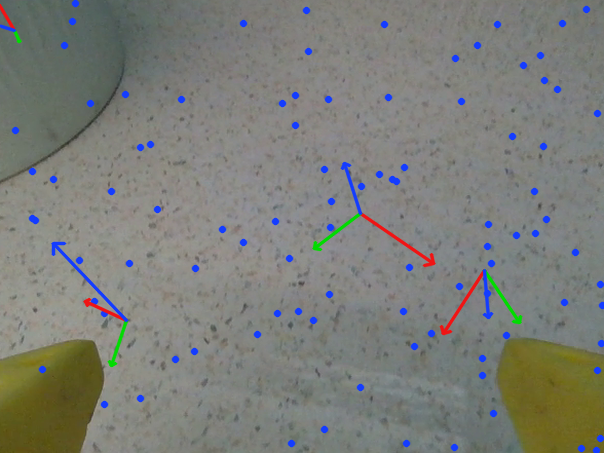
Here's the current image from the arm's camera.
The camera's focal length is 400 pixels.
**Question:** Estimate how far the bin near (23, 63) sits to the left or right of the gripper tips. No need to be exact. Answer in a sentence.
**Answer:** With respect to the gripper tips, the lateral displacement of the bin near (23, 63) is 0.13 meters to the left.

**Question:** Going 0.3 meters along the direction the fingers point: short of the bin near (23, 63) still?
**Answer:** Nope

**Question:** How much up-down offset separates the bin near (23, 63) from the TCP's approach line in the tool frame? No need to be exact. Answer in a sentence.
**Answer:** Measured in the wrist cam image, the bin near (23, 63)'s vertical distance from the end effector's aim line is 0.05 meters up.

